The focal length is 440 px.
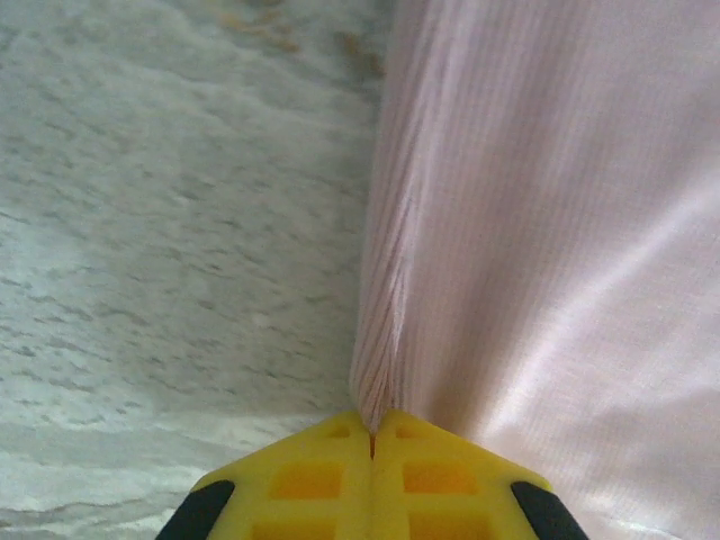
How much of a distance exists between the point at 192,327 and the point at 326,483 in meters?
0.038

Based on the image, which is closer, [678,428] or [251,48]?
[251,48]

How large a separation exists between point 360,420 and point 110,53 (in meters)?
0.072

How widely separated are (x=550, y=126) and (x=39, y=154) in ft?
0.269

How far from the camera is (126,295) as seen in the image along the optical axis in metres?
0.081

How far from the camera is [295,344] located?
3.52 inches

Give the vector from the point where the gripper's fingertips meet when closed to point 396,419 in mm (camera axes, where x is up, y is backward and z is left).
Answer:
(7, 9, -5)

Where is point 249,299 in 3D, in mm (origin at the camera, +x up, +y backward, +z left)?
(-5, -83, 22)

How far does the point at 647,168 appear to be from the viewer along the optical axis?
0.255 feet

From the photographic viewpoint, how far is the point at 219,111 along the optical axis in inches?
2.63

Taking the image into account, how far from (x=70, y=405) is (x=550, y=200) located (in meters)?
0.105

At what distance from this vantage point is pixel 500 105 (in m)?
0.072

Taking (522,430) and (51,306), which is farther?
(522,430)

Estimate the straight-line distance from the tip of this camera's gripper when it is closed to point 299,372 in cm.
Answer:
2.0

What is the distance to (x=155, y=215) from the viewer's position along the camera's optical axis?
7.4cm

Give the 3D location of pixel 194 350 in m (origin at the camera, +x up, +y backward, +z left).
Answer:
(-0.016, -0.088, 0.034)

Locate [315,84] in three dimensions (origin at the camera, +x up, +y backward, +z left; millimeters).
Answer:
(28, -66, 8)

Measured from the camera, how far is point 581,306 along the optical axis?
0.088m

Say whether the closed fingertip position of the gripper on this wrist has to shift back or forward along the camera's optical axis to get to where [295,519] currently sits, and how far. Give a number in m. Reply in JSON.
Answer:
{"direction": "back", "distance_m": 0.035}

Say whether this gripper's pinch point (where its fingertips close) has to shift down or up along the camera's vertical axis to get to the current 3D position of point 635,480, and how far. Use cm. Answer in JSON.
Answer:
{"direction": "down", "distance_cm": 2.0}

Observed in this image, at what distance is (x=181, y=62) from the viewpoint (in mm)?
63

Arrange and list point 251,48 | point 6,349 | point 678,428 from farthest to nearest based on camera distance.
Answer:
point 678,428
point 6,349
point 251,48

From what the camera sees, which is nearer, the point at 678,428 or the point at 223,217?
the point at 223,217

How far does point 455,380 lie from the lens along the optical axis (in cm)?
9.5

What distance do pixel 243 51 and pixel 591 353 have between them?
89 millimetres

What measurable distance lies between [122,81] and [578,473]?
0.423 feet

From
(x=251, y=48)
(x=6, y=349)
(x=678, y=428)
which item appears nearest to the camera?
(x=251, y=48)
